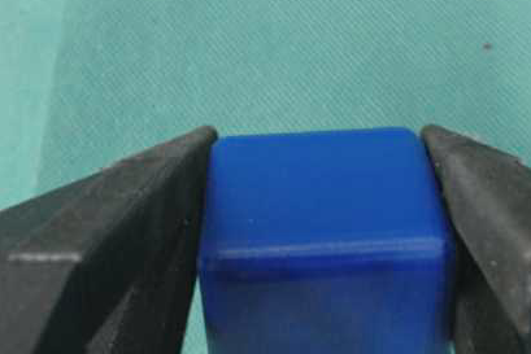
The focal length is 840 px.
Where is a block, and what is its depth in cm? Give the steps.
Location: (323, 243)
Endpoints: (199, 266), (452, 264)
Apparent span = sqrt((452 - 199)^2 + (266 - 264)^2) = 253 px
Real span: about 3.5 cm
Distance from the camera = focal length * real span / apparent span = 840 * 3.5 / 253 = 11.6 cm
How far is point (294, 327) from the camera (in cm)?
12.1
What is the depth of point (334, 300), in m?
0.119
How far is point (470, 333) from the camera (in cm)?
12.4
